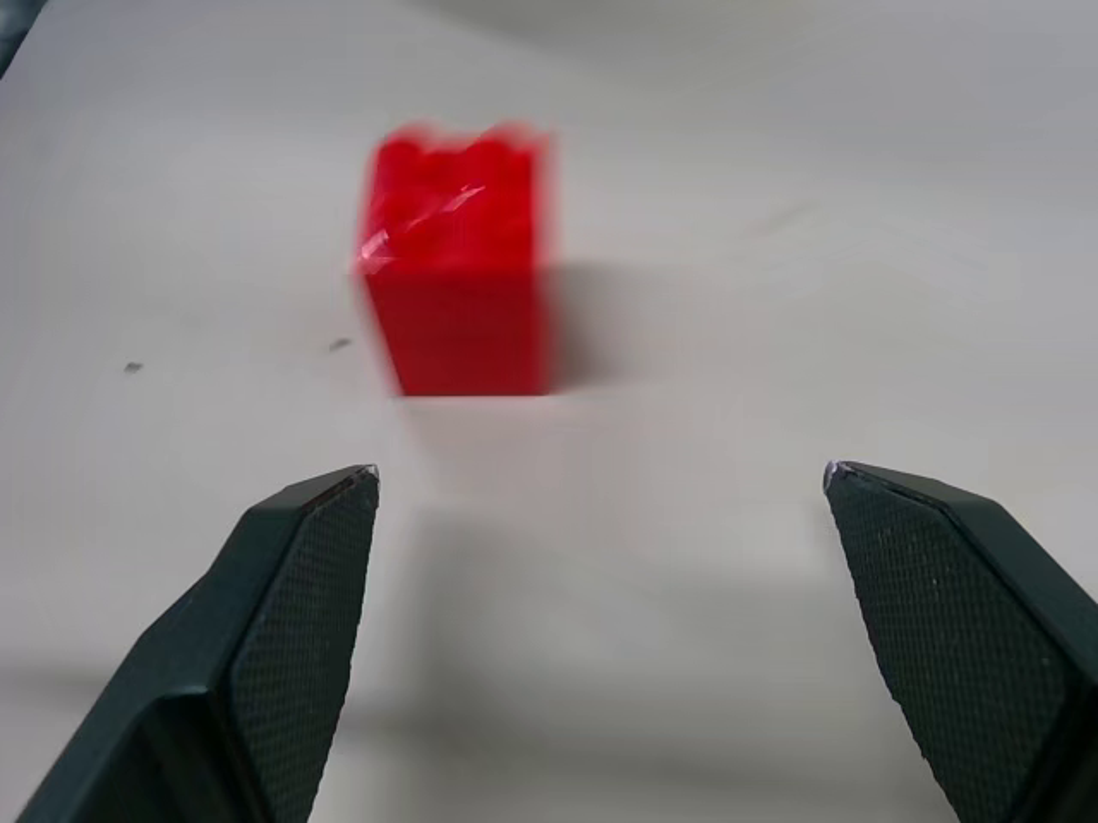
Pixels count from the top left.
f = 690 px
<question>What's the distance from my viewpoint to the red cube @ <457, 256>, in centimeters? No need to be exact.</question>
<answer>10 cm.</answer>
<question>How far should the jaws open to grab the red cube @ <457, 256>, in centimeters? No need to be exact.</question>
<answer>The red cube @ <457, 256>: about 3 cm.</answer>
